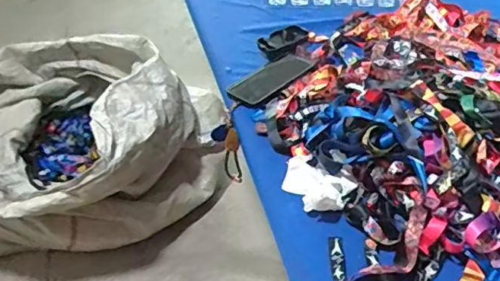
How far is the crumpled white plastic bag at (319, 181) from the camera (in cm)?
71.0
